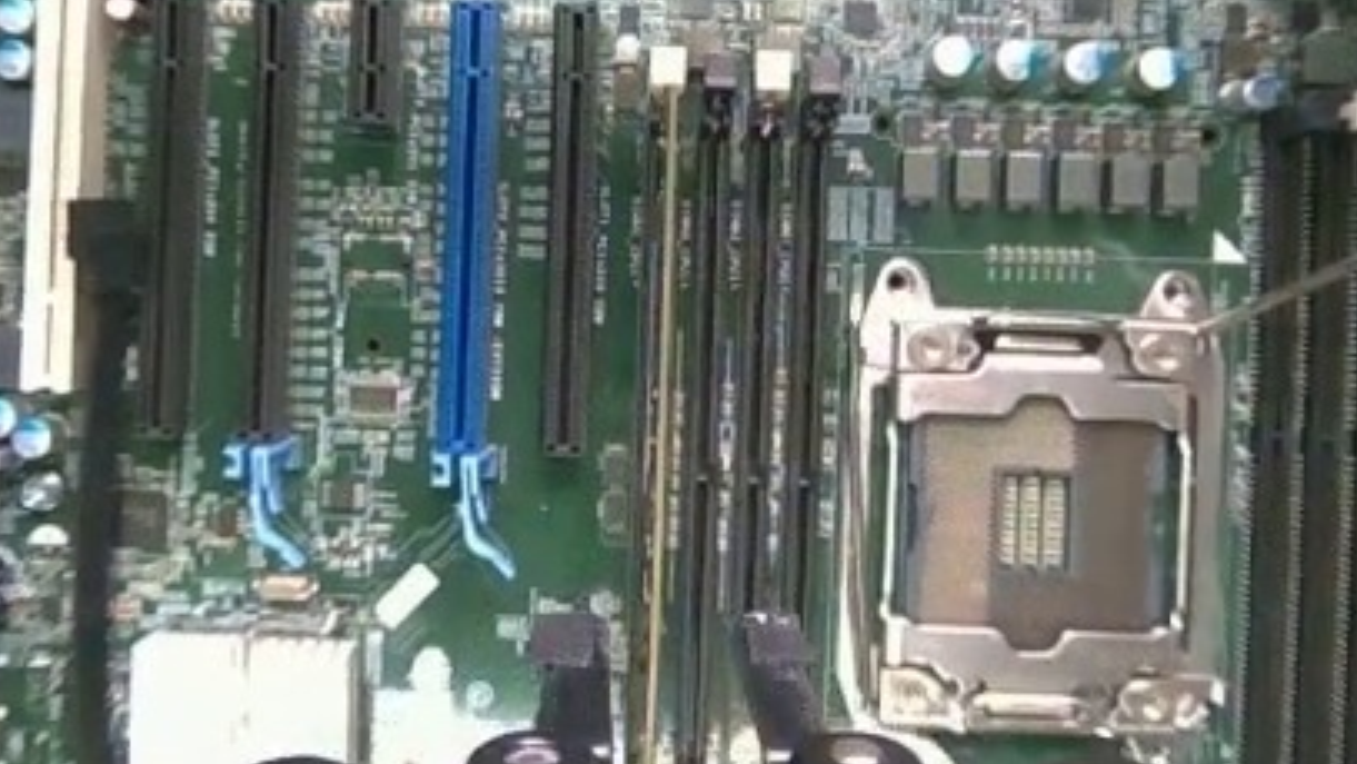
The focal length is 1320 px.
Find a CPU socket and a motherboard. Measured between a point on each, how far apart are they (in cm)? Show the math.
CPU socket: pixel (1035, 455), depth ≈ 26.4 cm
Motherboard: pixel (671, 221), depth ≈ 26.6 cm
Gap across the image ≈ 8.7 cm
Depth gap = 26.6 − 26.4 = 0.2 cm
Distance = √(gap across the image² + depth gap²) = √(8.7² + 0.2²) = 8.7 cm
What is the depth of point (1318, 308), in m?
0.26
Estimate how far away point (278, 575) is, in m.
0.27
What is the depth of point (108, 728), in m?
0.27
